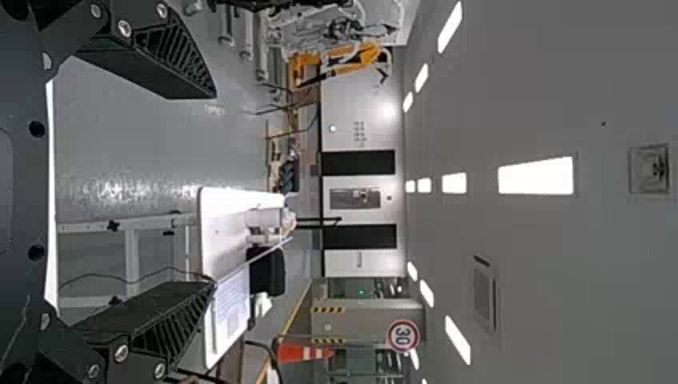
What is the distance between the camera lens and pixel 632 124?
6.147 ft

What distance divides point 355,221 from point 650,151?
6066 mm

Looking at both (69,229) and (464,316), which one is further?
(464,316)

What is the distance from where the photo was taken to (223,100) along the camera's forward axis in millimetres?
3170

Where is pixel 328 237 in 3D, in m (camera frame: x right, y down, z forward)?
(-0.247, 1.045, 7.635)

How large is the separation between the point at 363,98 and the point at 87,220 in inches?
255.49

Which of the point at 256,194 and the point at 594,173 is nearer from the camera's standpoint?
the point at 256,194

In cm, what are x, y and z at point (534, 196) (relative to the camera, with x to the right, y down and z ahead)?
(164.2, 4.9, 289.9)

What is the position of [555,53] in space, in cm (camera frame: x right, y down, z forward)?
(160.9, -101.9, 255.8)

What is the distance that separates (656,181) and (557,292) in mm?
1216

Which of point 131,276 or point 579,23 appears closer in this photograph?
point 131,276

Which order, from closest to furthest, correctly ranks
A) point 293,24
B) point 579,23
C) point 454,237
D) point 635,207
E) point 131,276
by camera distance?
point 131,276 → point 635,207 → point 579,23 → point 293,24 → point 454,237

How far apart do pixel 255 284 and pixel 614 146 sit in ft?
7.039

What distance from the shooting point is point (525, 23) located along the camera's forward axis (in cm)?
297.6

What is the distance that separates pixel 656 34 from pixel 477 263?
3.009 metres

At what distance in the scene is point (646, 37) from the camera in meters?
1.781

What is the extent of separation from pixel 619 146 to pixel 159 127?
9.027 ft

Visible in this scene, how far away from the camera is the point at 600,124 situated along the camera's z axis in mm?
2118

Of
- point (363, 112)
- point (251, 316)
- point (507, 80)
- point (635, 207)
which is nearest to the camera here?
point (251, 316)

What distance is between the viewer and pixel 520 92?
3.100 metres

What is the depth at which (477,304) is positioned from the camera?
4.264 m

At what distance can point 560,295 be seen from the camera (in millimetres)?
2570

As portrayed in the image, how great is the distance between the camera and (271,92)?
472.2cm
